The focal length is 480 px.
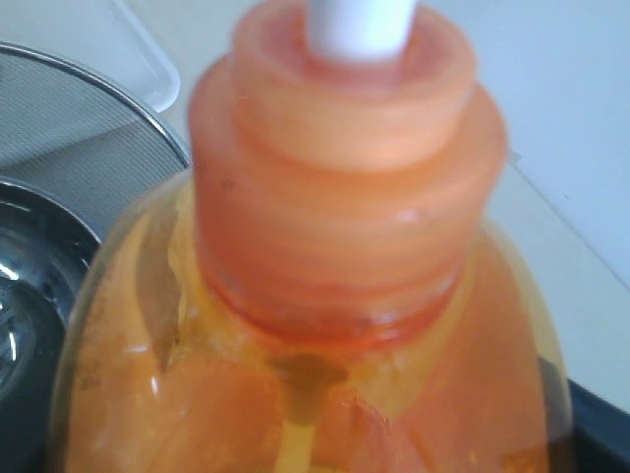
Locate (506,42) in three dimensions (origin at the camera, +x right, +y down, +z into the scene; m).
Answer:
(0.152, -0.137, 0.385)

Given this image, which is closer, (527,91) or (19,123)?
(19,123)

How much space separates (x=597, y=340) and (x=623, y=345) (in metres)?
0.025

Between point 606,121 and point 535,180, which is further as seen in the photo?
point 535,180

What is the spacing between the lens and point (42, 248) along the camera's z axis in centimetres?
20.7

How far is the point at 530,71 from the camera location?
0.380 meters

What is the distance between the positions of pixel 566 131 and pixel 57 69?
1.143 feet

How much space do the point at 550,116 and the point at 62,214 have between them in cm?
34.9

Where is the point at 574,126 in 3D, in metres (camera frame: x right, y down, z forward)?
(0.198, -0.068, 0.372)

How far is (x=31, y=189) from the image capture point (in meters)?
0.201

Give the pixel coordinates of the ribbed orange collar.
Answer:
(346,197)

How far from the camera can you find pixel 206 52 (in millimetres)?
379

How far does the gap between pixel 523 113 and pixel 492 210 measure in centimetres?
8.3

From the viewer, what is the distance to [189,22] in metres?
0.389

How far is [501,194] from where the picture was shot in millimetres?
410

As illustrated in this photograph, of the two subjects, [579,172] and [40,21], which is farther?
[579,172]

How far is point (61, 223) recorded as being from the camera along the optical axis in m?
0.207

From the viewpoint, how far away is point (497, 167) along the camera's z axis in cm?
41.7
